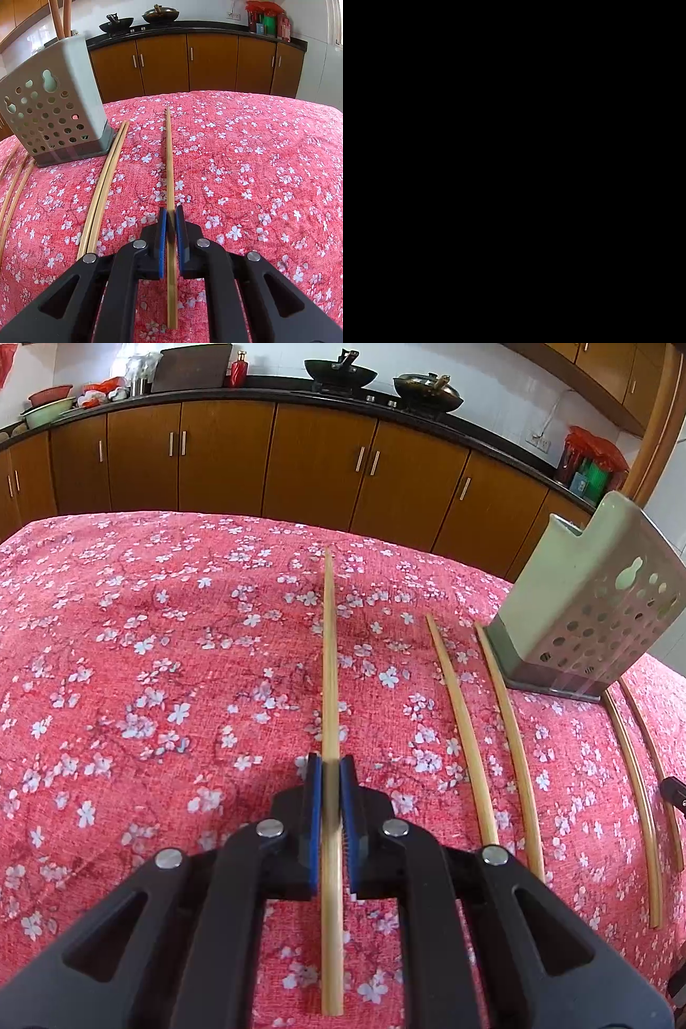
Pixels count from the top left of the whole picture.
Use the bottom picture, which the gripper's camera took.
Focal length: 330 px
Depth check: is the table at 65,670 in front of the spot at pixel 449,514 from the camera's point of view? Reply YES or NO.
YES
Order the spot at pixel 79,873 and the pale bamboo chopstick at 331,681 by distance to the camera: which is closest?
The spot at pixel 79,873 sits closer.
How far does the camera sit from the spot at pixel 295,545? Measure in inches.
9.2 in, roughly.
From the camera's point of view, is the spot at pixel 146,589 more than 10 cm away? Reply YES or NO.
YES
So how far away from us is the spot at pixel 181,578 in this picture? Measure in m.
Its depth is about 0.179 m.
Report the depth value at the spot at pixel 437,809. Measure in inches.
Around 5.0 in.
